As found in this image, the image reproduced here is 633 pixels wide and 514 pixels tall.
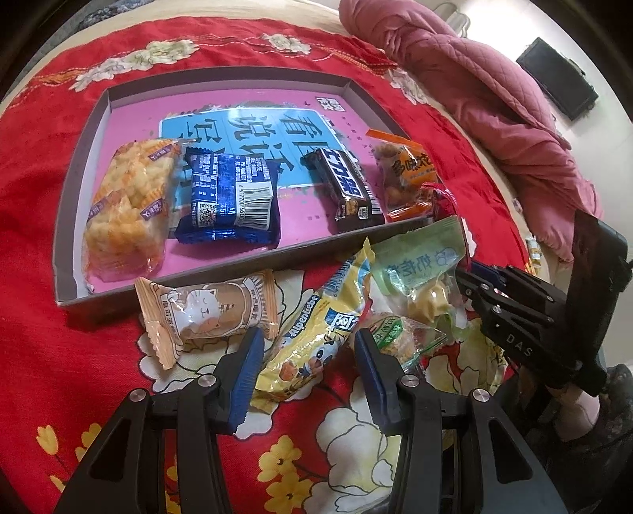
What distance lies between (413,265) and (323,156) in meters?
0.109

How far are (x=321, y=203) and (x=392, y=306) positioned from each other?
92 mm

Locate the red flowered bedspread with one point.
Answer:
[48, 356]

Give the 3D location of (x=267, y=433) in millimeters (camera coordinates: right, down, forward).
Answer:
(-23, 86, 108)

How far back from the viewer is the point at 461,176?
0.311 meters

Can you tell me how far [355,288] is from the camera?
136 mm

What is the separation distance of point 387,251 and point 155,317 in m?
0.156

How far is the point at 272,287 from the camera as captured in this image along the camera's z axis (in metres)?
0.133

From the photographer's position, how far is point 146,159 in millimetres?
111

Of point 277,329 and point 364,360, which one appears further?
point 277,329

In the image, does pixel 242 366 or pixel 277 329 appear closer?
pixel 242 366

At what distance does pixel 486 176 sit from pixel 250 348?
48.7 cm

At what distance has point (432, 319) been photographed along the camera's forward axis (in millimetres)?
157

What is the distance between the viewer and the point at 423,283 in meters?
0.167

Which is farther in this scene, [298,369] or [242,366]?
[298,369]

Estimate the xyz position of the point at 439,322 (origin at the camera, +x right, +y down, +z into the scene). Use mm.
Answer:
(93, 37, 157)

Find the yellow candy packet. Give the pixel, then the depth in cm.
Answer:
(317, 332), 12.1 cm

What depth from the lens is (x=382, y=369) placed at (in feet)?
0.280

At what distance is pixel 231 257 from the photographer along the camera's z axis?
138 millimetres
